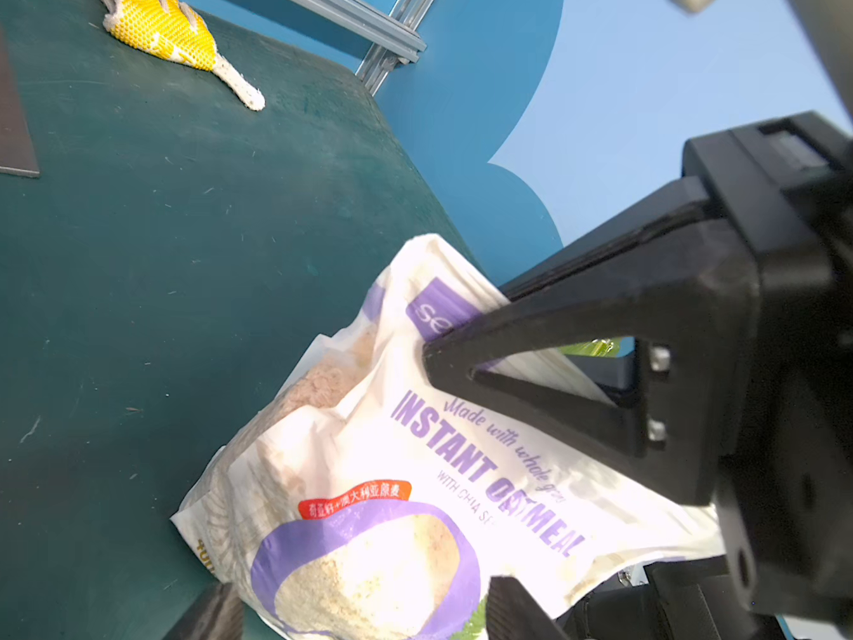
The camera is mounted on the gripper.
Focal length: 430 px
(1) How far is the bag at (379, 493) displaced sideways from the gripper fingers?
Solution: 0.2 inches to the right
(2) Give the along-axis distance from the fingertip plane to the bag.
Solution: 1.7 inches
